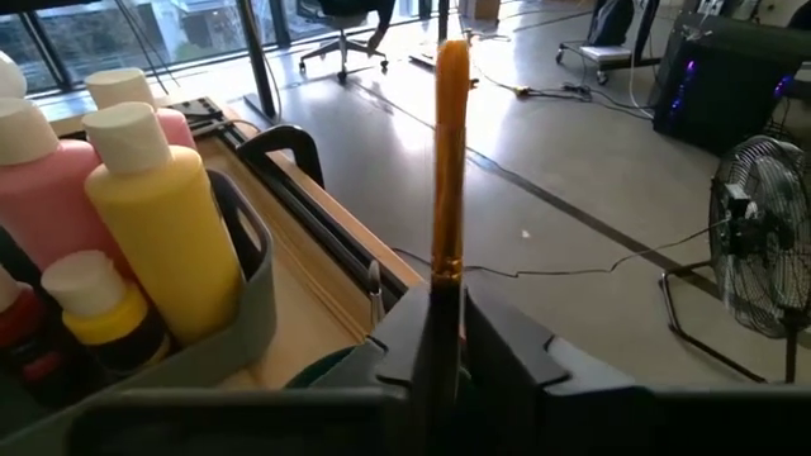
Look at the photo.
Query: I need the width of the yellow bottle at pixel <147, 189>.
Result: 4.8 cm
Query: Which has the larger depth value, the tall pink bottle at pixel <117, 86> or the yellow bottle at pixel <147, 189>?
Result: the tall pink bottle
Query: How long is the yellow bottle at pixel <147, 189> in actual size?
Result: 12.5 cm
